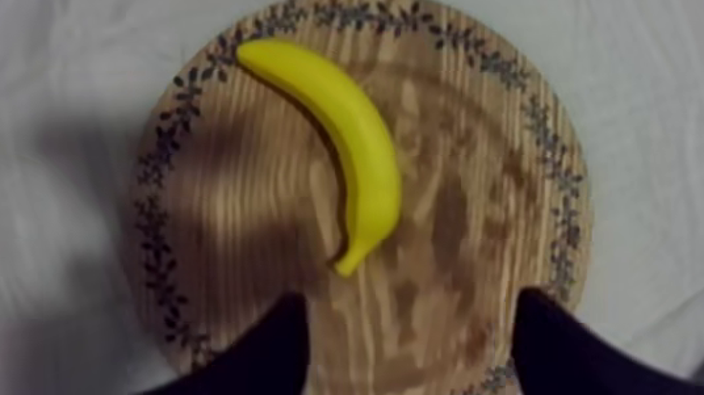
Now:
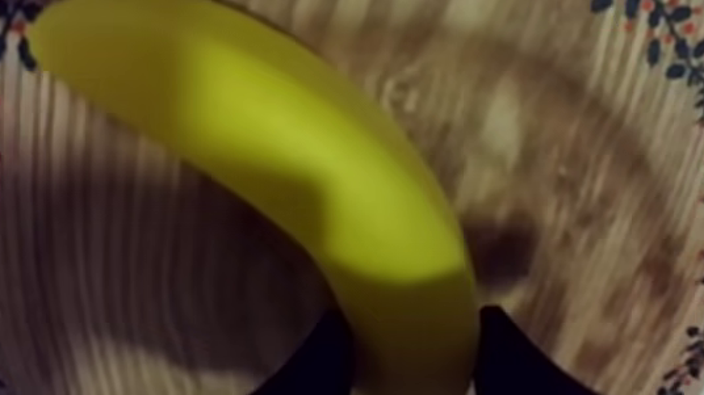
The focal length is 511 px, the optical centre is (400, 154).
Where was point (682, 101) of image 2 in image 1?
[492, 81]
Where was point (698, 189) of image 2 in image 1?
[518, 123]
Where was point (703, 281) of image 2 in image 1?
[547, 177]
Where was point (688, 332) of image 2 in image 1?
[553, 211]
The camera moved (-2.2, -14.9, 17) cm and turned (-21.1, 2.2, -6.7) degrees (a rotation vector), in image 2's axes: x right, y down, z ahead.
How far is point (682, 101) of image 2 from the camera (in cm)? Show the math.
In image 1: (492, 81)
Lens distortion: too large to triangulate
Depth by eye ≈ 14.3 cm
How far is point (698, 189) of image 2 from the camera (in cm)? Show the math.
In image 1: (518, 123)
Lens distortion: too large to triangulate
Depth by eye ≈ 15.5 cm
